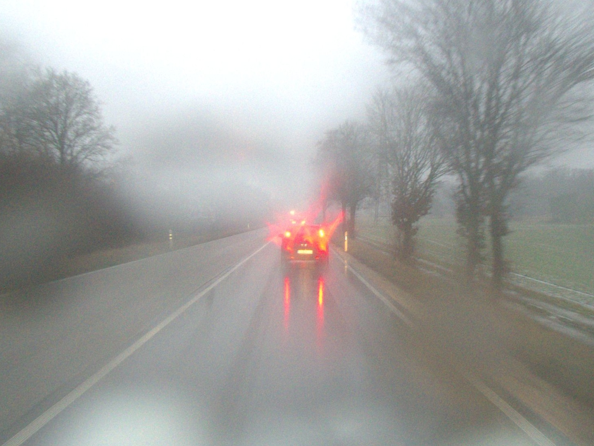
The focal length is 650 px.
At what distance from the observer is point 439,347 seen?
26.8ft

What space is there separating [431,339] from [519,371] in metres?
1.78

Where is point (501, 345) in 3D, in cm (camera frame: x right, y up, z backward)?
(270, -154, -859)

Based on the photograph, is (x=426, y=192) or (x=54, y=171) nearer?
(x=54, y=171)

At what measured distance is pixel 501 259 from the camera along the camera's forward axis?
20308 mm

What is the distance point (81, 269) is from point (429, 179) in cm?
2056

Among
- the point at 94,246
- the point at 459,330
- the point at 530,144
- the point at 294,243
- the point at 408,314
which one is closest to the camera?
the point at 459,330

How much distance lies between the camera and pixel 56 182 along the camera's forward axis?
3004 cm

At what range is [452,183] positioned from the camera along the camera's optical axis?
23.7 metres

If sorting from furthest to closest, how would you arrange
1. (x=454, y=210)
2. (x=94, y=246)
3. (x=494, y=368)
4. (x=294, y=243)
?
(x=94, y=246) → (x=454, y=210) → (x=294, y=243) → (x=494, y=368)

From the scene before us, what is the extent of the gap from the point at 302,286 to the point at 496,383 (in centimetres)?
1509

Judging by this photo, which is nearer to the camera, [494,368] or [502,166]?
[494,368]

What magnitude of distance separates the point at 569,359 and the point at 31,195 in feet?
74.9

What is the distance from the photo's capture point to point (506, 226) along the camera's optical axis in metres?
20.0

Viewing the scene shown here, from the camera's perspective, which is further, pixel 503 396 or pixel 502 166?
pixel 502 166

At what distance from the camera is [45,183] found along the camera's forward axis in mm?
27059

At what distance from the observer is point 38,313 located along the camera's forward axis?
1075 centimetres

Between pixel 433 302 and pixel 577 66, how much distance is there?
871 centimetres

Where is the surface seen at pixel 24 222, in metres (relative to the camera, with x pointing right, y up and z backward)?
(-9.79, 0.03, -23.65)

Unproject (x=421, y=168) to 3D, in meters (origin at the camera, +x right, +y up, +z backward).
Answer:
(6.68, 2.79, -34.93)

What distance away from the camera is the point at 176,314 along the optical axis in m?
10.8

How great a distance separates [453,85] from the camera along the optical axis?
1976 cm

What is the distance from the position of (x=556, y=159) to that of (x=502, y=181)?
247 centimetres
